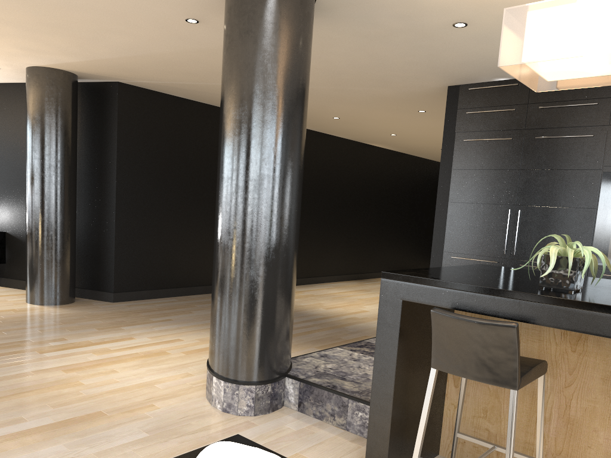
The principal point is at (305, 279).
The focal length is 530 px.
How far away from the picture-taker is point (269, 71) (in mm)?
3119

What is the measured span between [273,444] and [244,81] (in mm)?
2137

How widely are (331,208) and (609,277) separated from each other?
583 cm

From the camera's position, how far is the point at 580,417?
2515mm

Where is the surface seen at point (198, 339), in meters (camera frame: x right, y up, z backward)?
(-1.06, -0.59, -5.22)

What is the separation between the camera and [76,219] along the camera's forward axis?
650 cm

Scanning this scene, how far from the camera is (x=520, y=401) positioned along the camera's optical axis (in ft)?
8.85

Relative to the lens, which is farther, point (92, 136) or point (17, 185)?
point (17, 185)

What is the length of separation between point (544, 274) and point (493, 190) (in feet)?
11.0

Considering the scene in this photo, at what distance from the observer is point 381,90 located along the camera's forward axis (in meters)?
5.94

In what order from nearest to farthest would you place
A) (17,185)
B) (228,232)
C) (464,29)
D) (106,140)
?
(228,232), (464,29), (106,140), (17,185)

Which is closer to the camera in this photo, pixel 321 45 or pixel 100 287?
pixel 321 45

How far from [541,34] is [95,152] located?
18.7 ft

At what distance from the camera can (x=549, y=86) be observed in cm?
277

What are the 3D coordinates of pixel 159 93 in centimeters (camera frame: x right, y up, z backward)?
(-190, 242, -684)

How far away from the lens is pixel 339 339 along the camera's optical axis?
5604mm

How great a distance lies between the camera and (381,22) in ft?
12.7

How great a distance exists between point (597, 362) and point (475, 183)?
3251mm

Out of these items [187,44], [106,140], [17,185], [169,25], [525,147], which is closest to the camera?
[169,25]

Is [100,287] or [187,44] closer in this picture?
[187,44]

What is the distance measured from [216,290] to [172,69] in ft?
10.8

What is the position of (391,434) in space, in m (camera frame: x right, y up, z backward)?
(0.41, -0.75, -2.55)

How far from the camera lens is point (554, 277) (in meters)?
2.24
